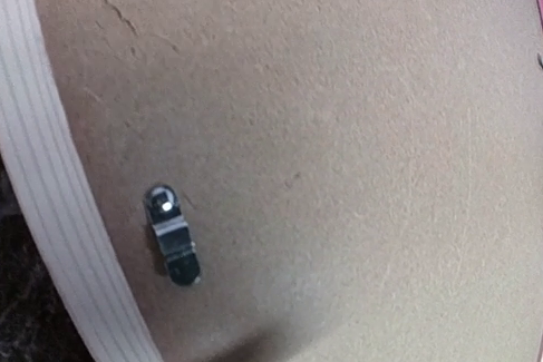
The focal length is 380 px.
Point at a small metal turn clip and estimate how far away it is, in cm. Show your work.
Position in the image: (170, 225)
Edges: (155, 186), (191, 284)
Span in the image = √((191 − 155)² + (284 − 186)²) = 104 px
Real span ≈ 2.7 cm
Depth = focal length × real span ÷ span in the image = 380 × 2.7 ÷ 104 = 9.9 cm
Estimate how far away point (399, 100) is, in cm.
13.0
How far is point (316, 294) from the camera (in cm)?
12.4
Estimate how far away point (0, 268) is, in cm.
7.9
